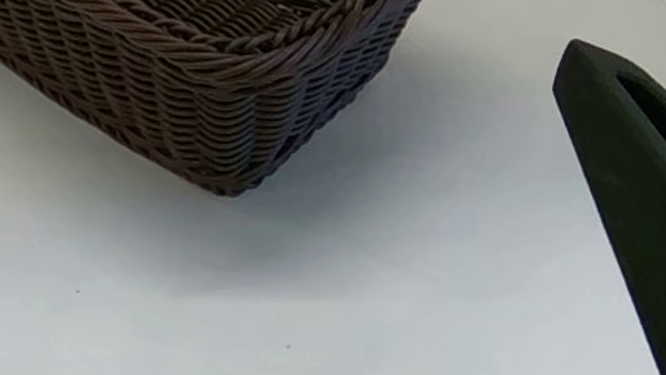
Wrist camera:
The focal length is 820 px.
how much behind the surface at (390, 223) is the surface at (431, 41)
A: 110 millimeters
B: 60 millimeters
A
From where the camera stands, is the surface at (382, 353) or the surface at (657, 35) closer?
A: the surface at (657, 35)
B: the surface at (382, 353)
B
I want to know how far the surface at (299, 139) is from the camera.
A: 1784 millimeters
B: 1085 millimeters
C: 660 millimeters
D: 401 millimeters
D
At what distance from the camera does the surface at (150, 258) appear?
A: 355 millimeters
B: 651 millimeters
A
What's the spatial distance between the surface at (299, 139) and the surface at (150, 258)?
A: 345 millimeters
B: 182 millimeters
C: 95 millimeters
C
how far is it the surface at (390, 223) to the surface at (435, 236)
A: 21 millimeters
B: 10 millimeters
A
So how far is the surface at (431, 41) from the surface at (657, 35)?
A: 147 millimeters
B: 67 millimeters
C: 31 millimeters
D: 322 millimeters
A
